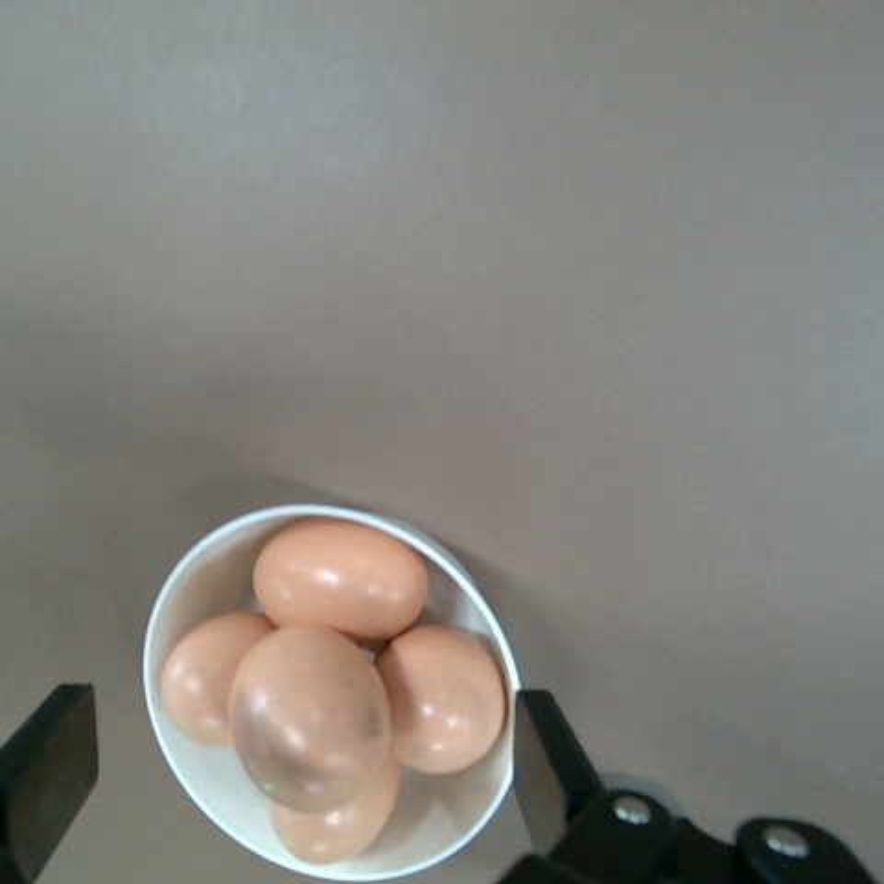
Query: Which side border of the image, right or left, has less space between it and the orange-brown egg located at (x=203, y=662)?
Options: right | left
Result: left
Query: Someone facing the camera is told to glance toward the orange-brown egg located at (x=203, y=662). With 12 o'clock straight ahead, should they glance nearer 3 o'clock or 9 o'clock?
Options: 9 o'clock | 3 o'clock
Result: 3 o'clock
